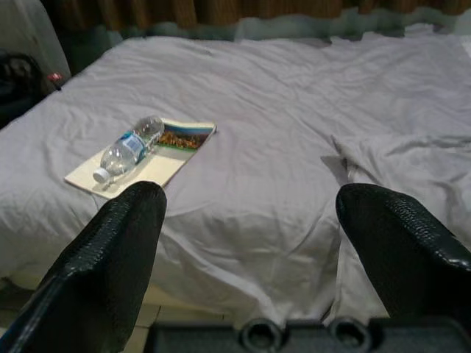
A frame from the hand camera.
(1) What's the length of the vector from the bottle at pixel (128,151) to the book at pixel (182,139)?
A: 13 cm
B: 7 cm
C: 4 cm
Solution: A
(2) How far is the bottle from me, looking through this camera?
A: 110 cm
B: 57 cm
Solution: B
(3) How wide must the gripper open to fit around the bottle?
A: 6 cm
B: 8 cm
C: 11 cm
Solution: A
